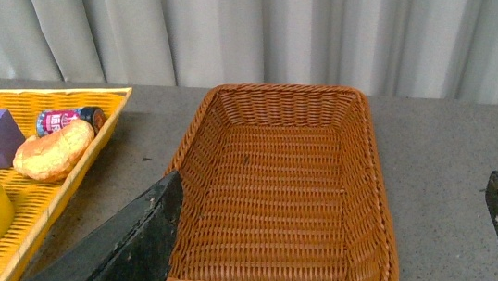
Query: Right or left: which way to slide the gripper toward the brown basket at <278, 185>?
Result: Left
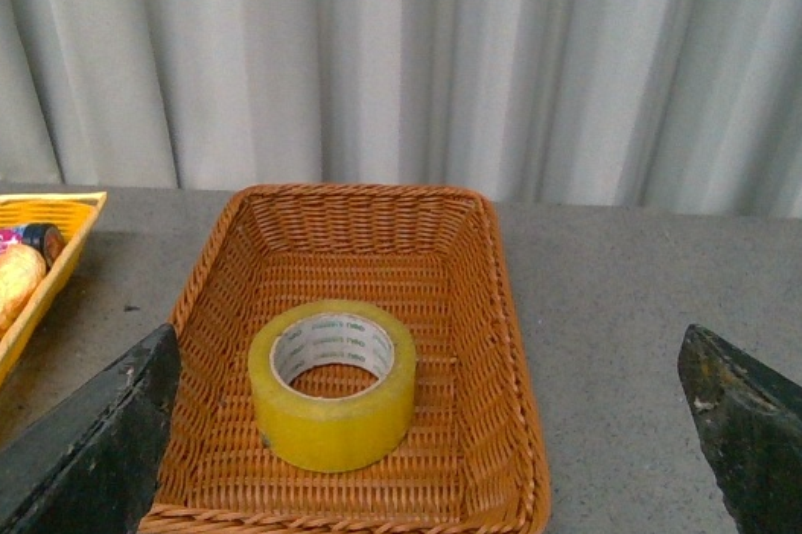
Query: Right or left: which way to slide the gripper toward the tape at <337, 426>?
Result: Left
